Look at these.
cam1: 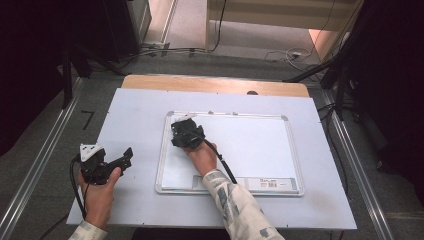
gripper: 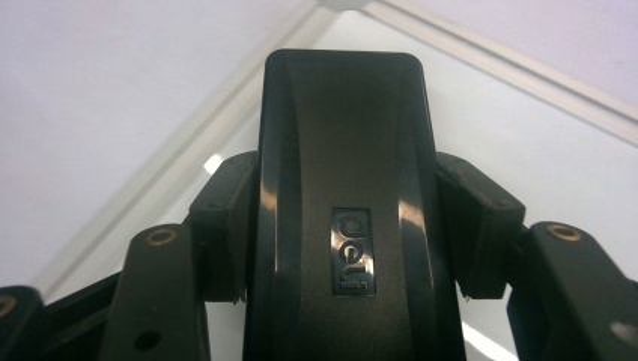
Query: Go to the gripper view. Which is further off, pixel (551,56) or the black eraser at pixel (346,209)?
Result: Pixel (551,56).
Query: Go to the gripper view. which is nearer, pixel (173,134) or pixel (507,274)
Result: Pixel (507,274).
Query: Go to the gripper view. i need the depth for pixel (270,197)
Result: 79mm.
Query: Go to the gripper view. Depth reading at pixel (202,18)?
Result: 160mm.
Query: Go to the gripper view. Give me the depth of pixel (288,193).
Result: 79mm.
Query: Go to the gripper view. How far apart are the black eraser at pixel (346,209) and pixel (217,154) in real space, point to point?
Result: 68mm.
